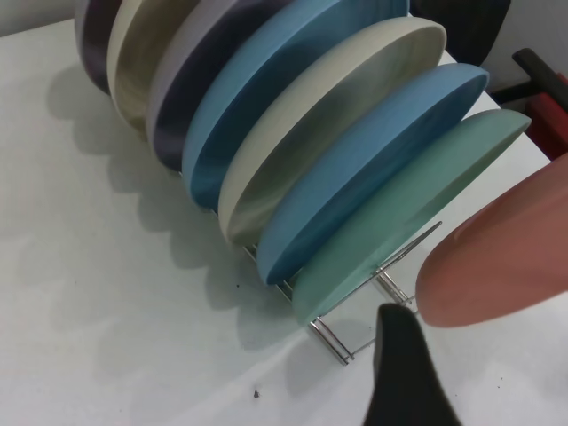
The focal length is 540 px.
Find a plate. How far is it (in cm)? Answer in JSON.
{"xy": [421, 111], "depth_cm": 27.4}
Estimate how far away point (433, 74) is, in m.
0.297
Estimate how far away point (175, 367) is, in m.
0.357
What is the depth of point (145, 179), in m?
0.413
